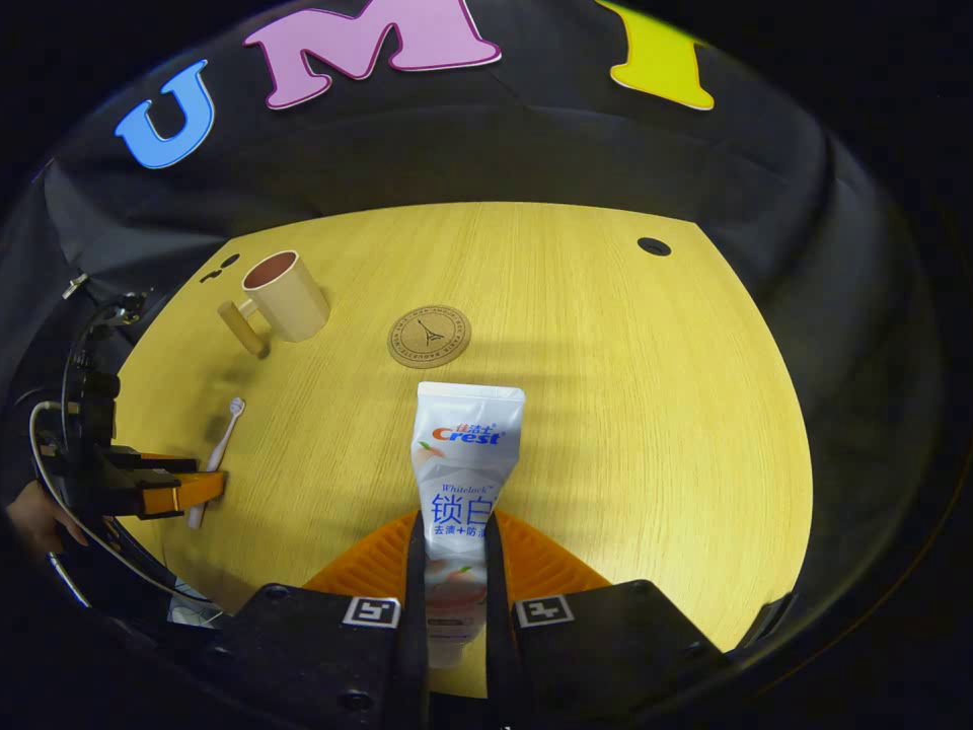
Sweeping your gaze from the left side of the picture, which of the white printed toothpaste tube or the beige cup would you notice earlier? the beige cup
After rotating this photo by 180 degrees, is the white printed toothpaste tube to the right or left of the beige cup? left
